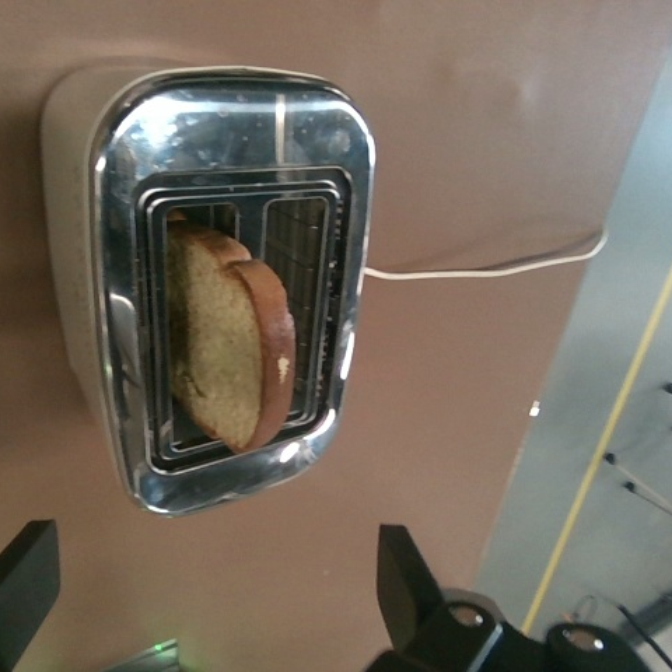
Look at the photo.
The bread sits 10.9 cm from the gripper's fingertips.
